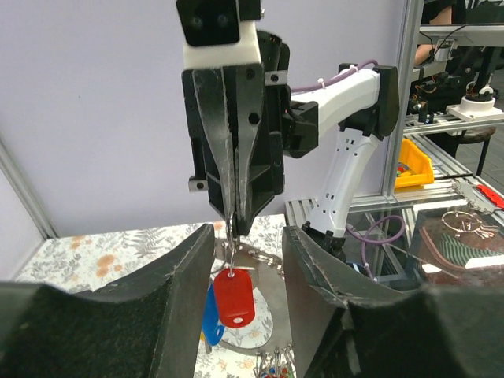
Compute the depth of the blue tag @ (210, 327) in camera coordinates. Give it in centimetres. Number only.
17.8
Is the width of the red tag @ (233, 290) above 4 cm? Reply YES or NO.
NO
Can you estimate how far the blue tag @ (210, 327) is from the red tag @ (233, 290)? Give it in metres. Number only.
0.030
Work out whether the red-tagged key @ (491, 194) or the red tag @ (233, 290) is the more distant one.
red-tagged key
